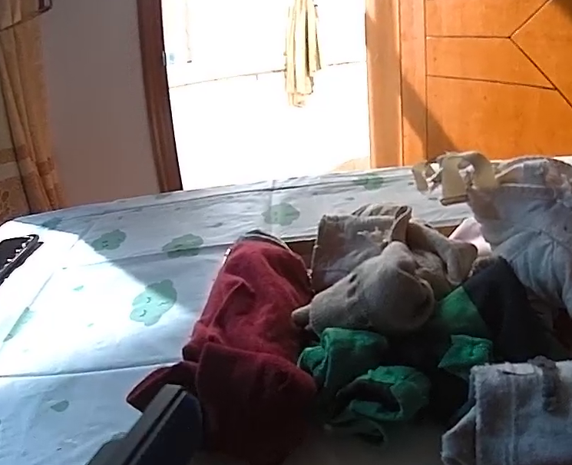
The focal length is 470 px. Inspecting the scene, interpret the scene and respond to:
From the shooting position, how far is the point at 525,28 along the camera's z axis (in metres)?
0.966

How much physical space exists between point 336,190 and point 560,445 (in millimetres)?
477

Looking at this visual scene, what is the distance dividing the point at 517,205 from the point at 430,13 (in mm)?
1208

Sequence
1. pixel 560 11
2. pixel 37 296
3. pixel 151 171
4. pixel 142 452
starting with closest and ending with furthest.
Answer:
pixel 142 452 → pixel 37 296 → pixel 560 11 → pixel 151 171

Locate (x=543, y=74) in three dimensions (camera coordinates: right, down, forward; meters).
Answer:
(0.599, -0.395, 0.964)

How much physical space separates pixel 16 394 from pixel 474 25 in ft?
4.147

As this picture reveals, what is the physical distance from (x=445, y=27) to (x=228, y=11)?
1.752m

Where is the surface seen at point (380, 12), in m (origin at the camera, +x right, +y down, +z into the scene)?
(0.285, -0.742, 1.438)

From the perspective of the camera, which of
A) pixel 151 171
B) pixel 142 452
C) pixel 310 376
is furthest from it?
pixel 151 171

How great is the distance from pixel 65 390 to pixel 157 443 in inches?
9.76

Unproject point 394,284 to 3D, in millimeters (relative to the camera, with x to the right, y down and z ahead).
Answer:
(53, 26, 227)

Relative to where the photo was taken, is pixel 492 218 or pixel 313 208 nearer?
pixel 492 218

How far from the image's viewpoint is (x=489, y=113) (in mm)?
1156

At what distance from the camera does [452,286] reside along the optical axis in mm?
260

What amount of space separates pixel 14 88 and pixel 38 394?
886mm

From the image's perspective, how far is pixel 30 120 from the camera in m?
0.966

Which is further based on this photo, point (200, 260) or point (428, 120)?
point (428, 120)

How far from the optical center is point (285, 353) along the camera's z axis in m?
0.250

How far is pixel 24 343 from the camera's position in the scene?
0.348 m

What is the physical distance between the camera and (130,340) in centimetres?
33.7

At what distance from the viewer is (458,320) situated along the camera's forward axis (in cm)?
22.2

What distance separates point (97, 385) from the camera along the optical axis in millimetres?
292

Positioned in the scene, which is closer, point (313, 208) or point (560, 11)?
point (313, 208)
